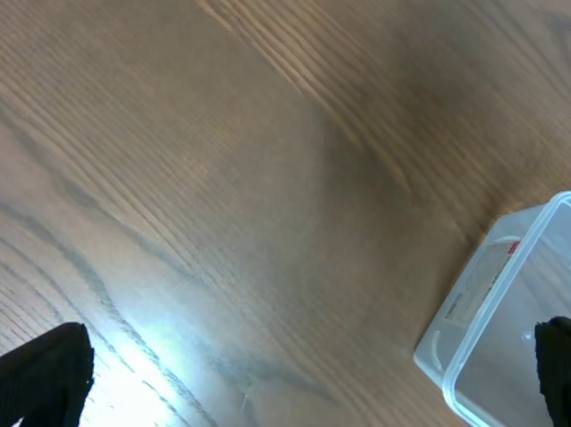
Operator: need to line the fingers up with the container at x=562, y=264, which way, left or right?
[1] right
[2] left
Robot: 1
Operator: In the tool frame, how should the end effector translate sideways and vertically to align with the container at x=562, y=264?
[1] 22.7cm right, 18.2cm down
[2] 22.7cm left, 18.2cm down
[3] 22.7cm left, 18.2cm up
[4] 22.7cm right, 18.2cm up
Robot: 1
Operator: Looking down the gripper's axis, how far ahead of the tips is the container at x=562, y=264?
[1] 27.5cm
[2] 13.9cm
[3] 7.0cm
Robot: 1
